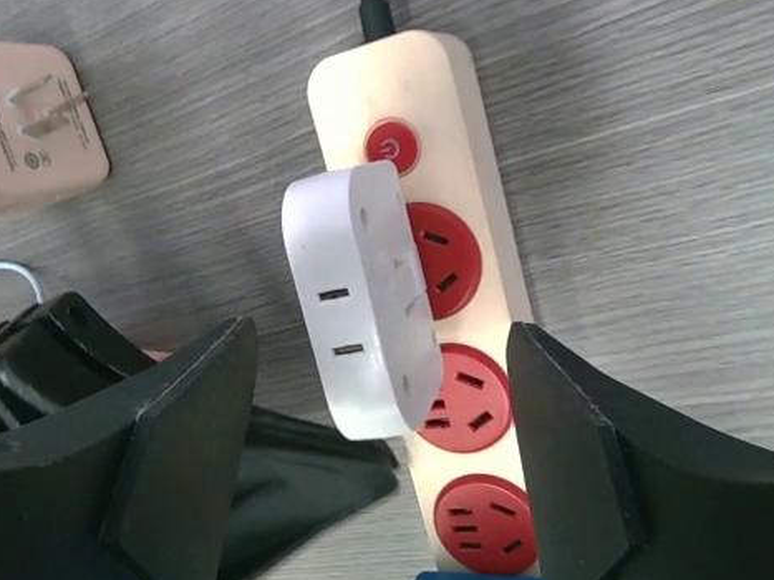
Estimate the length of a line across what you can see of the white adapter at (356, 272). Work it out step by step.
Physical size ≈ 6.1 cm
Edge pixels: (332, 173), (397, 435)
Size in pixels = sqrt((397 - 332)^2 + (435 - 173)^2) = 270 px
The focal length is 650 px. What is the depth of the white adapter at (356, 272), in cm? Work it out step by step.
Distance = focal length * physical size / size in pixels = 650 * 6.1 / 270 = 14.7 cm
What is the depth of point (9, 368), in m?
0.165
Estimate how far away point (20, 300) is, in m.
0.302
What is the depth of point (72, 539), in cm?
6.4
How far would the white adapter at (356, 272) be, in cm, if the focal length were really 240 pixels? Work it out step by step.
Distance = focal length * physical size / size in pixels = 240 * 6.1 / 270 = 5.4 cm
